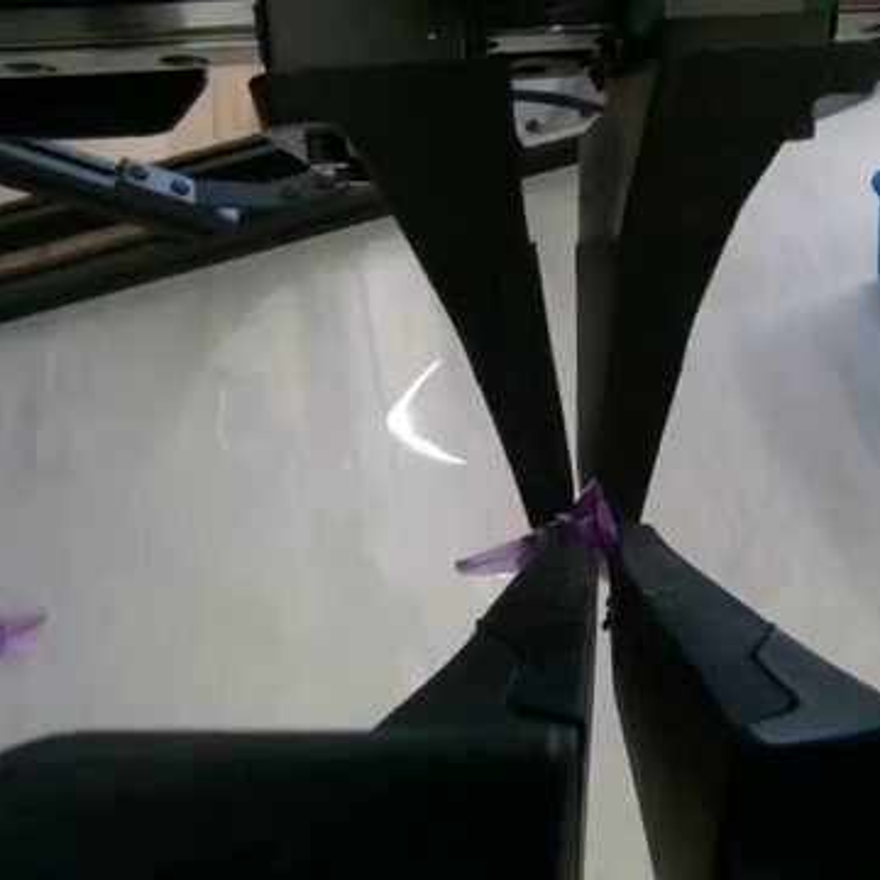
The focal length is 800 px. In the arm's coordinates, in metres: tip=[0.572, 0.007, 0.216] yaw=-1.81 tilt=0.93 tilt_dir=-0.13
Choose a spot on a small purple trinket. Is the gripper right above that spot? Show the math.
Small purple trinket: at (3, 627)
Spot straight below the gripper: (651, 803)
Offset right in the image: about -0.276 m
Offset up in the image: about 0.071 m
Image right, in the arm's axes = (cos(yaw), sin(yaw)) = (cos(-1.81), sin(-1.81)) = (-0.237, -0.972)
Image up, in the arm's axes = (-sin(yaw), cos(yaw)) = (0.972, -0.237)
Move = offset right * image right + offset up * image up = -0.276 * (-0.237, -0.972) + 0.071 * (0.972, -0.237) = (0.134, 0.251) m
Goal = tip + move = (0.572, 0.007) + (0.134, 0.251) = (0.706, 0.258) m
Length of the move = sqrt(0.134^2 + 0.251^2) = 0.285 m
Lined up (within 0.02 m)? 0.285 >= 0.02, so no
